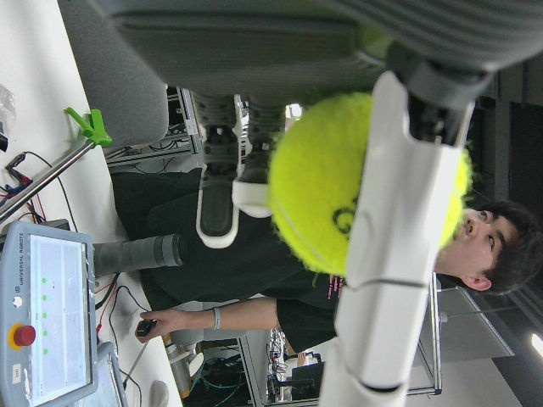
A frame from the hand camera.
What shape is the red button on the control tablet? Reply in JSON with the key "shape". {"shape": "round"}
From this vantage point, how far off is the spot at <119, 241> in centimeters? 97.5 cm.
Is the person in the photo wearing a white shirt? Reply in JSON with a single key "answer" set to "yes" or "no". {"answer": "no"}
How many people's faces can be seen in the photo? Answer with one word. One
